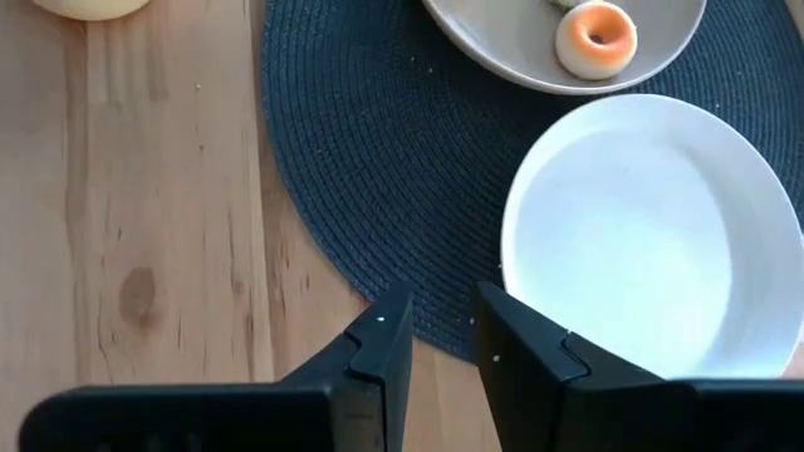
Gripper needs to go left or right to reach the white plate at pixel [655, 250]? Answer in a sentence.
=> Relative to the end effector, the white plate at pixel [655, 250] falls on the right.
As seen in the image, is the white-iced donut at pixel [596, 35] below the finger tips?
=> No.
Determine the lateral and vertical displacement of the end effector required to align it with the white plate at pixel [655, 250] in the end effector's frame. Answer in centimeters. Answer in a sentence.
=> The alignment correction needed for the white plate at pixel [655, 250] in the tool frame is 14.3 centimeters right and 4.8 centimeters down.
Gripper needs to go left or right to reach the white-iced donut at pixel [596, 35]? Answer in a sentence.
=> Relative to the end effector, the white-iced donut at pixel [596, 35] falls on the right.
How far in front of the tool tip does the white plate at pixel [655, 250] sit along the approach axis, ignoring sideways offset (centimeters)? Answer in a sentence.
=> Moving straight along its axis, the tool tip reaches the level of the white plate at pixel [655, 250] after 13.8 centimeters.
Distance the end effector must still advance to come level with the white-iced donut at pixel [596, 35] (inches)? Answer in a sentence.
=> The gripper's remaining advance to be level with the white-iced donut at pixel [596, 35] is 7.0 inches.
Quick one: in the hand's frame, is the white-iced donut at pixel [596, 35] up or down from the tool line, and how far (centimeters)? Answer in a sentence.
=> The gripper's vertical error to the white-iced donut at pixel [596, 35], expressed in its own frame, is 7.8 centimeters up.
